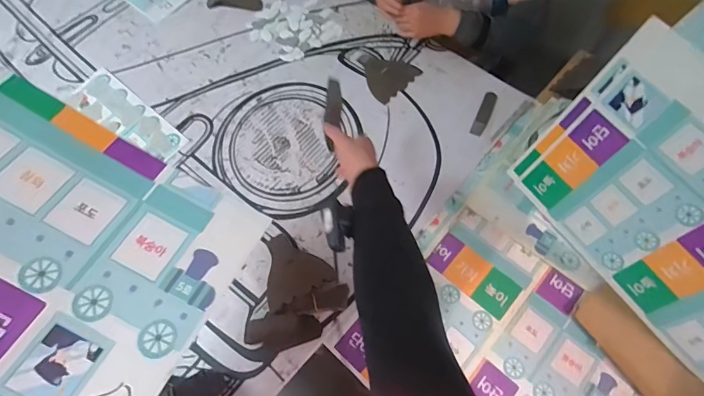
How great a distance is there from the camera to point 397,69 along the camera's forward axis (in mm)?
1075

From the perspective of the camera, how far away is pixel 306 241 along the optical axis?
88.3 cm

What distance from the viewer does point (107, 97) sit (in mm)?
1079

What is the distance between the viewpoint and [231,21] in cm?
118.5

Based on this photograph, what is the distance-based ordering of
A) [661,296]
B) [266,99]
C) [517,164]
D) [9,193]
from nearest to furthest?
1. [9,193]
2. [661,296]
3. [517,164]
4. [266,99]

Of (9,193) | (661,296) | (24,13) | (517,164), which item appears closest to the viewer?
(9,193)

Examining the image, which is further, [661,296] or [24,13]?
[24,13]

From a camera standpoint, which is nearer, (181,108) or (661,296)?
(661,296)

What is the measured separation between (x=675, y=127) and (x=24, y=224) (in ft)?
3.161

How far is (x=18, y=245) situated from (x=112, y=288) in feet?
0.367

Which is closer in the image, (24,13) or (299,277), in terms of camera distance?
(299,277)

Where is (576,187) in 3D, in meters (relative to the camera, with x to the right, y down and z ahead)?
(0.479, -0.022, 0.825)

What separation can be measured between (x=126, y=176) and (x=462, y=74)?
0.879 metres

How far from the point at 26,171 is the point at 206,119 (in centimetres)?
60.5

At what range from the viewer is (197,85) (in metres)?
1.089

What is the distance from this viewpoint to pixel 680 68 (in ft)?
2.084

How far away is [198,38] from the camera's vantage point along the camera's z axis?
1.157 m

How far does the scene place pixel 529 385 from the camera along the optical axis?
76.2cm

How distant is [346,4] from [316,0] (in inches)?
3.66

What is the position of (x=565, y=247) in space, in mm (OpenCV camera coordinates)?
(478, 111, 867)

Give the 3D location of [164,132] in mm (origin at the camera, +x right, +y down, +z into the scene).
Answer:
(-494, -171, 1021)

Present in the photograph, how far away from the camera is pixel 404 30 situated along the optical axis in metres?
1.042

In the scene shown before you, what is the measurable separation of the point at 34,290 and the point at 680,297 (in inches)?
39.97
